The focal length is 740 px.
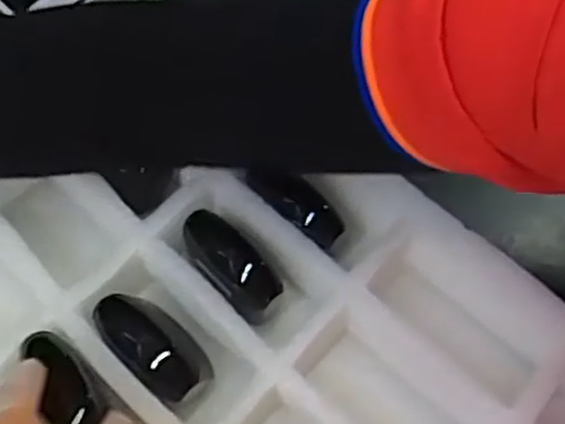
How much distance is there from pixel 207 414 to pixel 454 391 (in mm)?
118

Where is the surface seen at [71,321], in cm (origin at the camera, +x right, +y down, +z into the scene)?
(-9.8, 5.1, 35.0)

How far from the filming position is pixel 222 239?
0.374m

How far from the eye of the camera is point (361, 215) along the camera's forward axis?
402mm

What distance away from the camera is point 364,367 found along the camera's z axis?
383mm

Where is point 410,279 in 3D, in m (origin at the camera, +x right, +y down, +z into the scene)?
(0.068, 0.036, 0.394)

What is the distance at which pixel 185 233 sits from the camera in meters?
0.369

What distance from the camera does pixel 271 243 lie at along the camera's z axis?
37.5 cm

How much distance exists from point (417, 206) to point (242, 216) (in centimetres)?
8.9

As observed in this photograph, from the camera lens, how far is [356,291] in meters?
0.349

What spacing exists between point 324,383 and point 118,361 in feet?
0.354

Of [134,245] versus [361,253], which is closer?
[134,245]

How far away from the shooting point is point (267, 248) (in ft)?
1.233

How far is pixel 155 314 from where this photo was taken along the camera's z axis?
0.366 meters

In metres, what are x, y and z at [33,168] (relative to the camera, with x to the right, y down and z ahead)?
(-0.121, -0.021, 0.363)

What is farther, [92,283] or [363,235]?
[363,235]

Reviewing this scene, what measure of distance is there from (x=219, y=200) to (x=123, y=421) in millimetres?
115

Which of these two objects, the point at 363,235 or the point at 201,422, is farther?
the point at 363,235

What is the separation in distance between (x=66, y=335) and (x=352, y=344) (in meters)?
0.142

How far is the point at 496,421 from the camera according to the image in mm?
325
